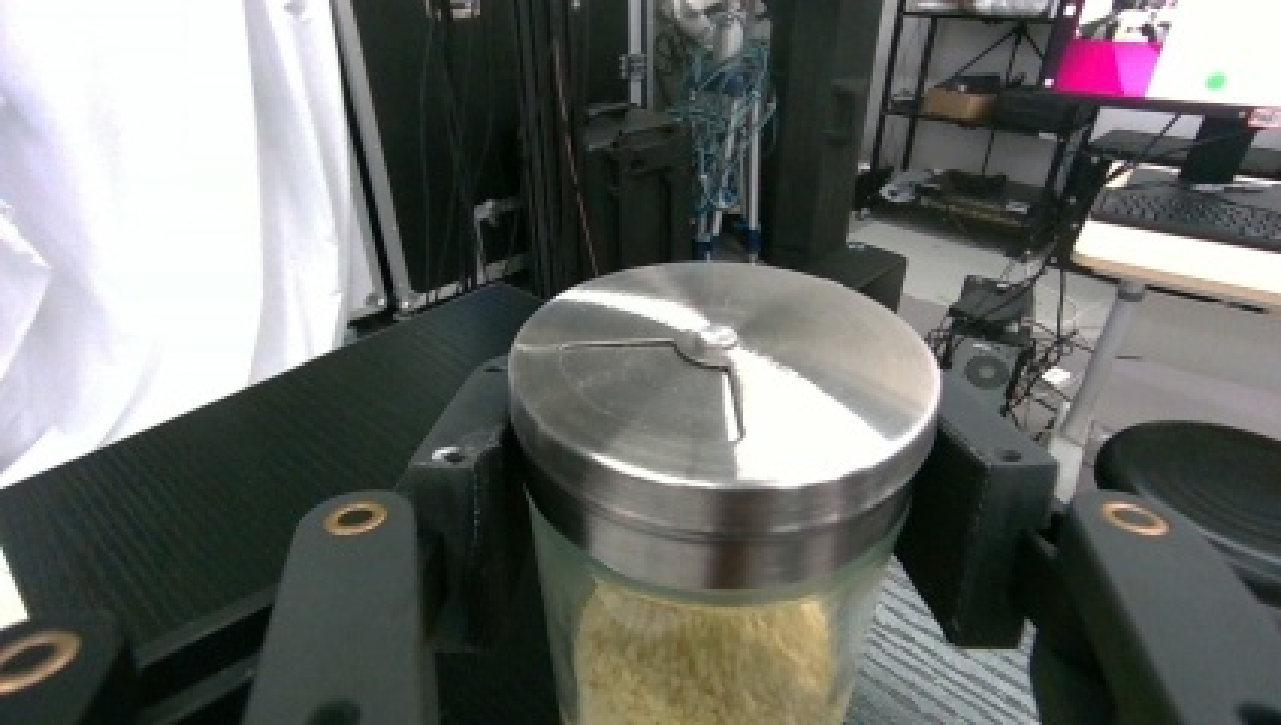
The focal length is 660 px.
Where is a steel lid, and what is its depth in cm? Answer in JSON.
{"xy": [726, 385], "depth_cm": 7.8}
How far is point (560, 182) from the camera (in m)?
1.278
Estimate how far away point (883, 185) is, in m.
2.905
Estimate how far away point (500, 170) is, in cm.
197.2
